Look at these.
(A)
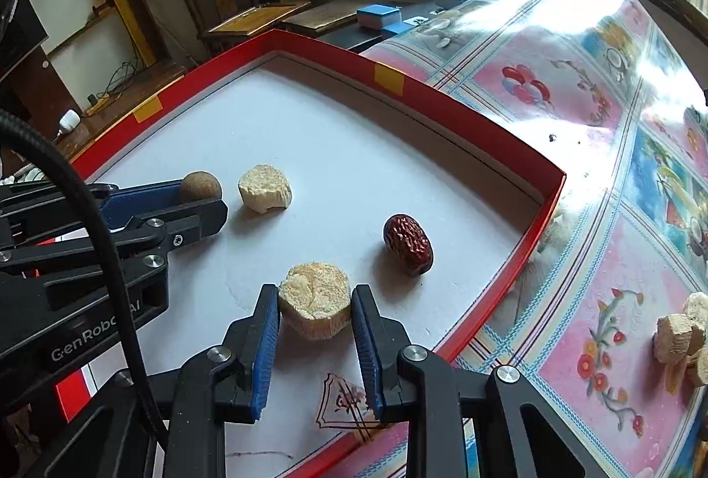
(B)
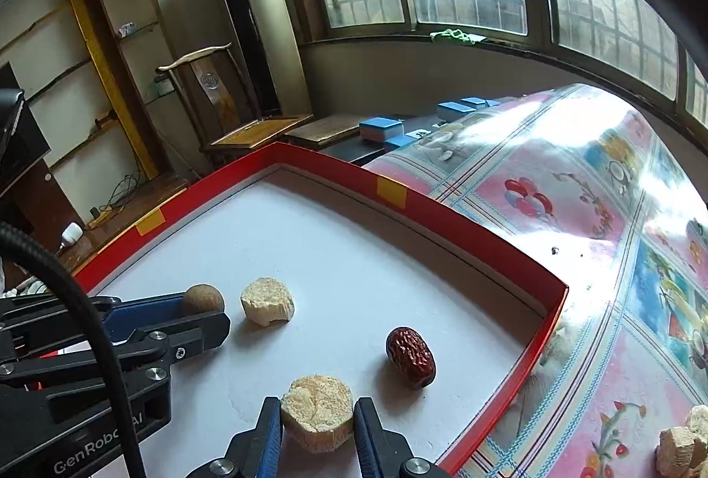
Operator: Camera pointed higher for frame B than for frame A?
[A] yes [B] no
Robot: [A]
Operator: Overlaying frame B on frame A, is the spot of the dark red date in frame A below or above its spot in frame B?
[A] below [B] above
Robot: [B]
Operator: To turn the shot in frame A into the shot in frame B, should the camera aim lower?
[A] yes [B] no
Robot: [B]
